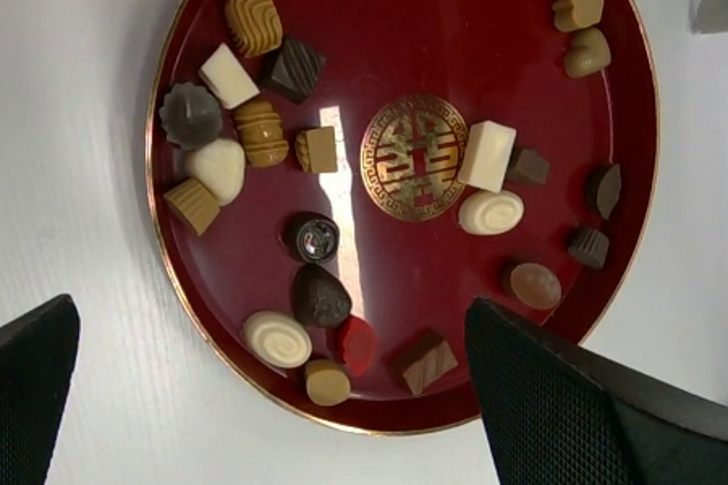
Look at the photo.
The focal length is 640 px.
[request] Confirm or deny: the chocolate at pixel 295,67 is wider than 5 centimeters.
Options: Yes | No
[reply] No
[request] how far is it the chocolate at pixel 295,67 to the red plate at pixel 432,10
Options: 9.2 centimeters | 13.2 centimeters | 6.5 centimeters | 19.0 centimeters
[reply] 9.2 centimeters
[request] Please report the distance between the lens and the red plate at pixel 432,10.
Options: 291.2 centimeters | 69.9 centimeters | 34.3 centimeters | 142.7 centimeters
[reply] 34.3 centimeters
